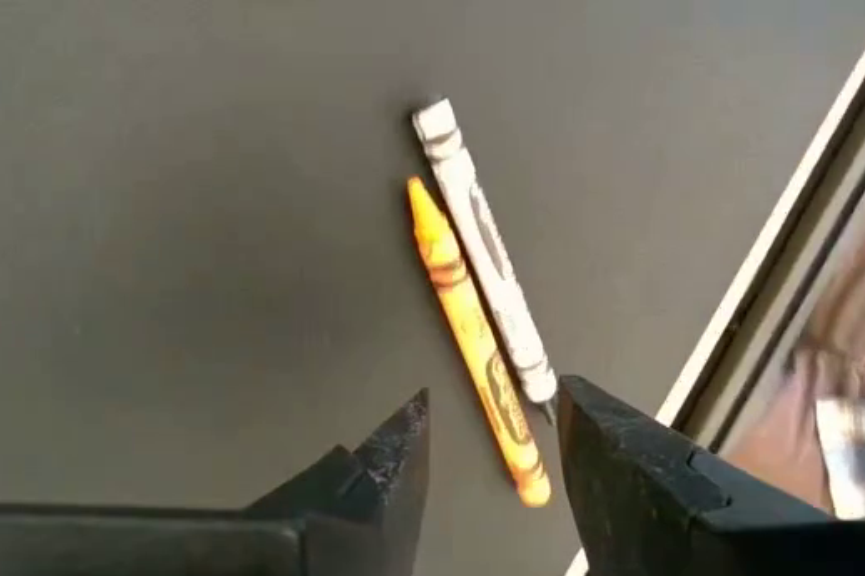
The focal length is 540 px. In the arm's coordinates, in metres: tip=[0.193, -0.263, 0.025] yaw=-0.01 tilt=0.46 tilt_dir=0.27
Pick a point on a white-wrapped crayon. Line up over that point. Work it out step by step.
White-wrapped crayon: pixel (486, 251)
Going straight down, the gripper lands at: (423, 359)
Offset right in the picture ≈ 0.015 m
Offset up in the picture ≈ 0.027 m
Picture right, in the arm's axes = (cos(yaw), sin(yaw)) = (cos(-0.01), sin(-0.01)) = (1.000, -0.010)
Picture up, in the arm's axes = (-sin(yaw), cos(yaw)) = (0.010, 1.000)
Move = offset right × picture right + offset up × picture up = 0.015 × (1.000, -0.010) + 0.027 × (0.010, 1.000) = (0.015, 0.027) m
New position = tip + move = (0.193, -0.263) + (0.015, 0.027) = (0.208, -0.236) m
Length of the move = √(0.015² + 0.027²) = 0.031 m
Already lined up (within 0.02 m)? 0.031 ≥ 0.02, so no
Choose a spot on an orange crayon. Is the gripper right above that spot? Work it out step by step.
Orange crayon: pixel (473, 341)
Going straight down, the gripper lands at: (423, 359)
Offset right in the picture ≈ 0.010 m
Offset up in the picture ≈ 0.006 m
Picture right, in the arm's axes = (cos(yaw), sin(yaw)) = (cos(-0.01), sin(-0.01)) = (1.000, -0.010)
Picture up, in the arm's axes = (-sin(yaw), cos(yaw)) = (0.010, 1.000)
Move = offset right × picture right + offset up × picture up = 0.010 × (1.000, -0.010) + 0.006 × (0.010, 1.000) = (0.010, 0.006) m
New position = tip + move = (0.193, -0.263) + (0.010, 0.006) = (0.203, -0.257) m
Length of the move = √(0.010² + 0.006²) = 0.012 m
Lined up (within 0.02 m)? 0.012 < 0.02, so yes
